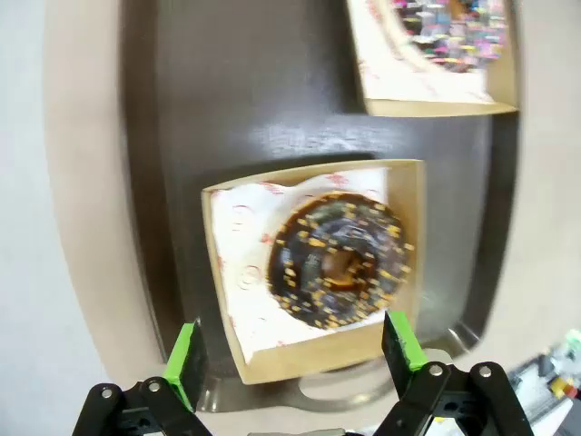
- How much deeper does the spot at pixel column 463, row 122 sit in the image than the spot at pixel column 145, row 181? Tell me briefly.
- Around 36mm, I think.
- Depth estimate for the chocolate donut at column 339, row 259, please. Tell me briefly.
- About 203mm.
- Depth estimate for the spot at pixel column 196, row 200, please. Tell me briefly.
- Approximately 208mm.
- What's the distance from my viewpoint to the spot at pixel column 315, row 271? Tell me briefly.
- About 197mm from the camera.
